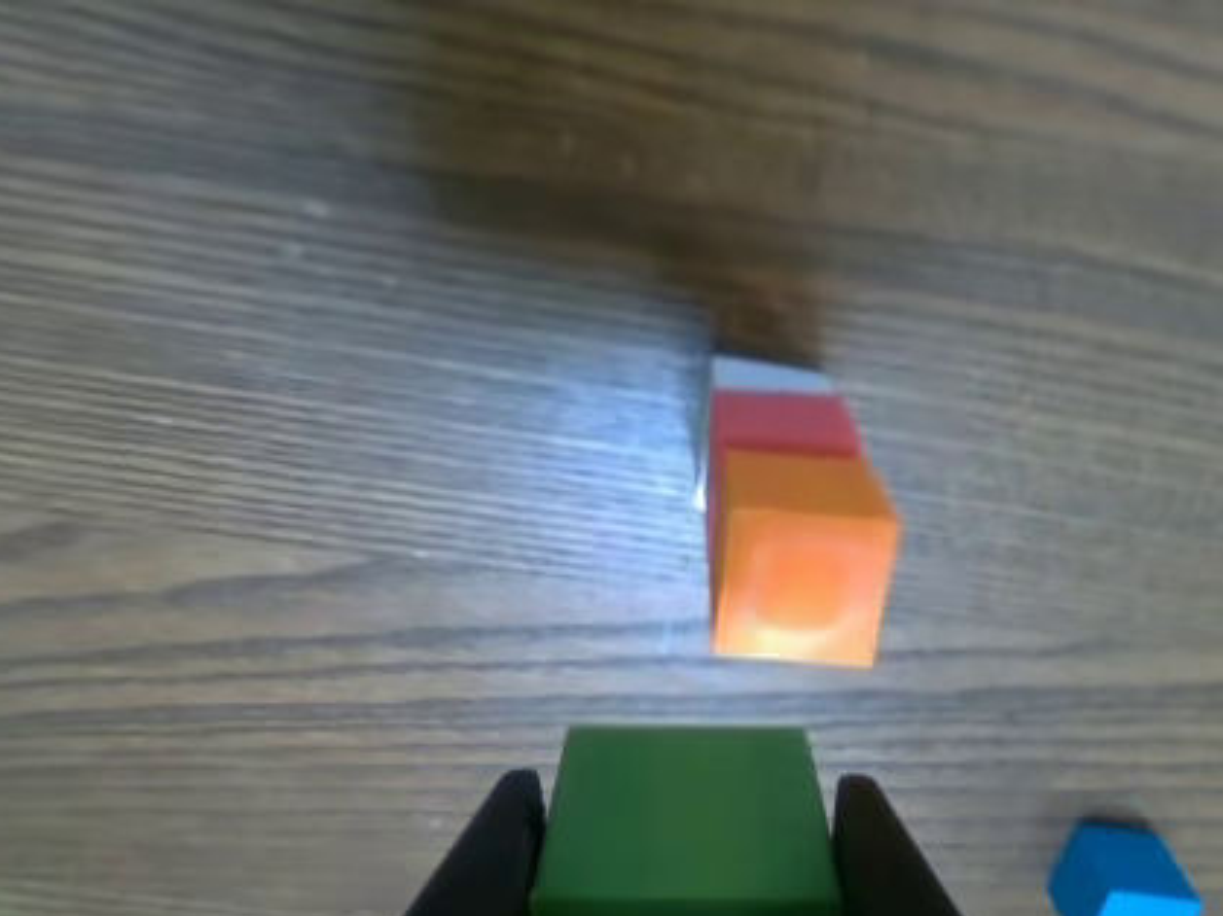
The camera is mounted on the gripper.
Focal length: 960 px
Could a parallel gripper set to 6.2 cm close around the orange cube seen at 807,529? yes
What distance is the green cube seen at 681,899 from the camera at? 7.8 cm
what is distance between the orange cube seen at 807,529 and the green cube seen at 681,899 7.6 cm
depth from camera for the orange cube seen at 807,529 14.5 cm
